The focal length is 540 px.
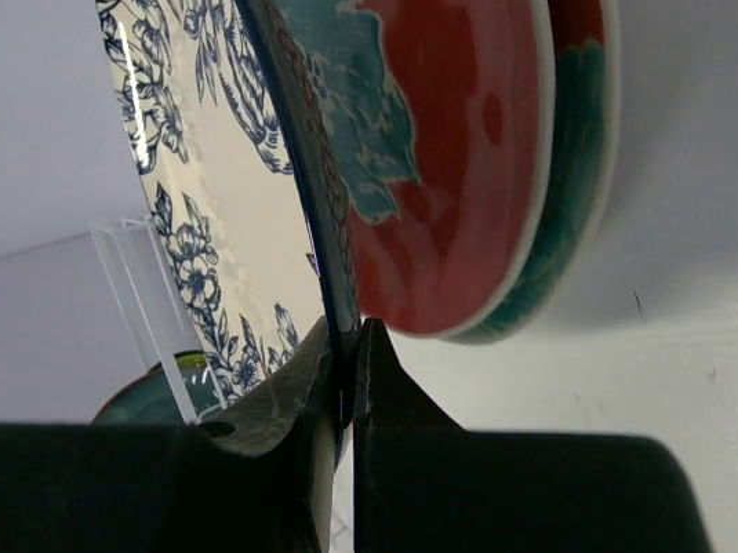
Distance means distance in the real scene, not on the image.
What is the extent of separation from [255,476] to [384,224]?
8.14 inches

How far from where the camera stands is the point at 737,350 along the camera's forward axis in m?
0.157

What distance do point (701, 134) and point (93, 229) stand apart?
3.080 ft

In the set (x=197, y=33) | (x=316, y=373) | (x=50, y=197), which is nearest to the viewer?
(x=316, y=373)

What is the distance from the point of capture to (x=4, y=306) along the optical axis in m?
0.865

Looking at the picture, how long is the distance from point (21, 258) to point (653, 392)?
0.972 m

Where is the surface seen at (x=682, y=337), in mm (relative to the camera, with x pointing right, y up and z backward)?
(100, -19, -171)

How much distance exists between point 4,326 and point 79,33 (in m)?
0.618

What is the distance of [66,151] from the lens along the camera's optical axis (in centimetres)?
60.7

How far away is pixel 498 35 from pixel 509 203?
5.0 centimetres

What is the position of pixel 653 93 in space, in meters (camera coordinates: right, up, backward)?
(0.081, 0.052, -0.151)

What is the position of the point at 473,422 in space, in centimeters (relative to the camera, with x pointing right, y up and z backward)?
(5.7, -7.9, -29.6)

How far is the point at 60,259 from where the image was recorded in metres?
0.908

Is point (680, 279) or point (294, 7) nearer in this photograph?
point (680, 279)

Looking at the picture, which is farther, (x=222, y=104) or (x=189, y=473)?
(x=222, y=104)

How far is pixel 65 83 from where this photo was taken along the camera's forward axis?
1.588ft

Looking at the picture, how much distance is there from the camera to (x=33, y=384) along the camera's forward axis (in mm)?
861

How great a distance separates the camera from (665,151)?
0.506 feet

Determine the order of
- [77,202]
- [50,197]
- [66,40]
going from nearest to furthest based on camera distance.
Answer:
[66,40], [50,197], [77,202]

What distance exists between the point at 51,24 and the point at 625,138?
430mm

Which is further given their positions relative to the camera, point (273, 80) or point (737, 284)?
point (737, 284)

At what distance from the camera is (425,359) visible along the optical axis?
0.317 m

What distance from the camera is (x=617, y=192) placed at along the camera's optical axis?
0.172 m
